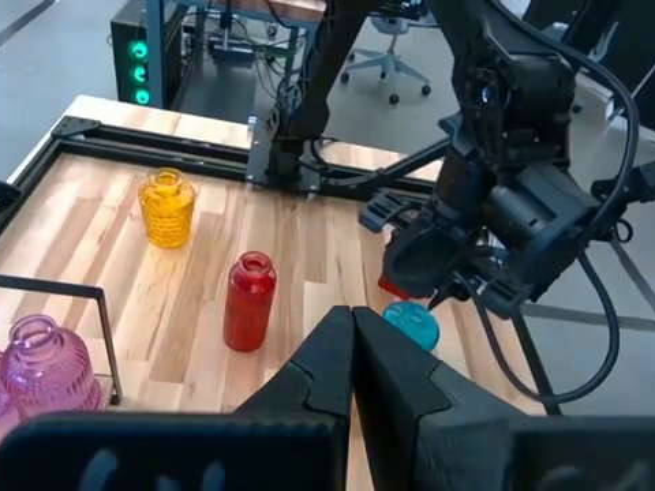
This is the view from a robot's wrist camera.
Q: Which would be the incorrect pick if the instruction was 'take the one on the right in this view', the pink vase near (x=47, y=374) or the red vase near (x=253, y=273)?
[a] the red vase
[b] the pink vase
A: b
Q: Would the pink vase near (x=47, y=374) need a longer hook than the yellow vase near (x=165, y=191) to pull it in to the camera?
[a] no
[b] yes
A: a
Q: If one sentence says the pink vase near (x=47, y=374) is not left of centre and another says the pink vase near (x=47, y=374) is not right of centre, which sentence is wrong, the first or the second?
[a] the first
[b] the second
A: a
